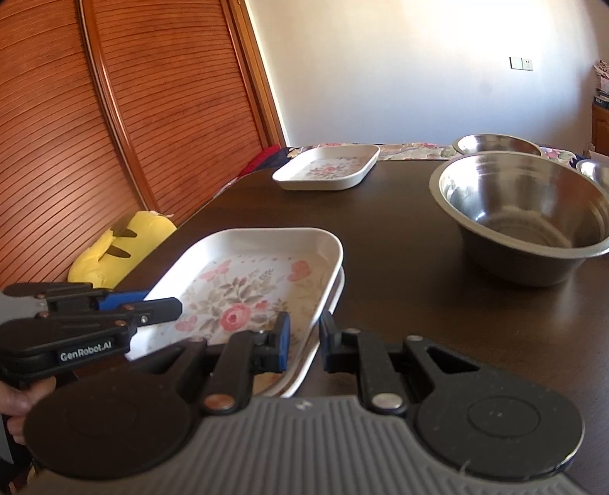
Please report the distance between the lens and the large steel bowl seen at (527, 217). Tell me briefly.
=> 20.9 centimetres, roughly.
What is the direct line distance between the large steel bowl seen at (527, 217) and the surface at (496, 291)? Tell me briefly.
=> ~9.9 centimetres
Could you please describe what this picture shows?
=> A gripper is held close to white floral trays on a dark brown table, with shiny metal bowls to the right and a reddish-brown slatted wooden panel to the left.
Give me the direct distance from the surface at (218, 387) to the surface at (329, 219). Tell me briefly.
=> Just about 26.9 centimetres.
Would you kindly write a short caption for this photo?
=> A gripper reaches toward floral trays on a table set with metal bowls.
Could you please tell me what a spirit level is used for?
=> A spirit level is used to check whether a surface is perfectly horizontal or vertical.
Please report the distance between the lens and the surface at (208, 290). Tell me briefly.
=> 19.9 centimetres, roughly.
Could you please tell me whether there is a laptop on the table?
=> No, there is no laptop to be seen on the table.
